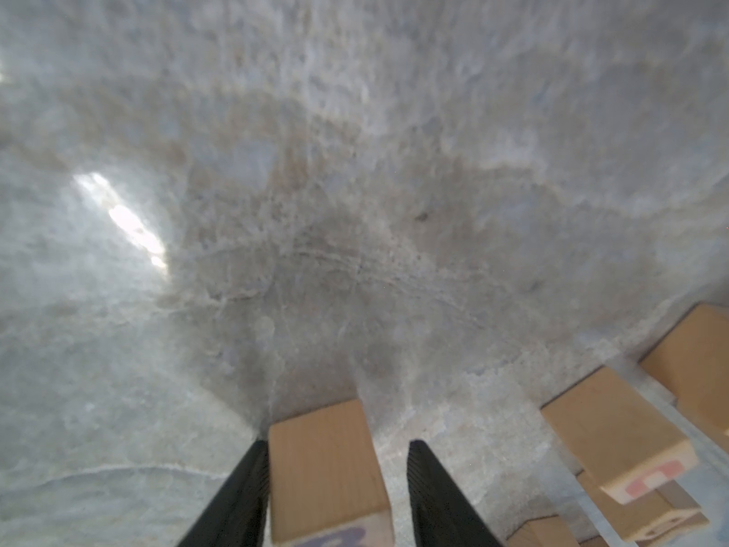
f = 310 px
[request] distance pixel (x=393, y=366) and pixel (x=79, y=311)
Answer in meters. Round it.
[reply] 0.08 m
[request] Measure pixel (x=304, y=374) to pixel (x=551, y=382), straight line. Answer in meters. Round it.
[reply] 0.10 m
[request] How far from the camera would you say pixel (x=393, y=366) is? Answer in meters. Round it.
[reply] 0.09 m
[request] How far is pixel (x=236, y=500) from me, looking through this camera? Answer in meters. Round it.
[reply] 0.07 m
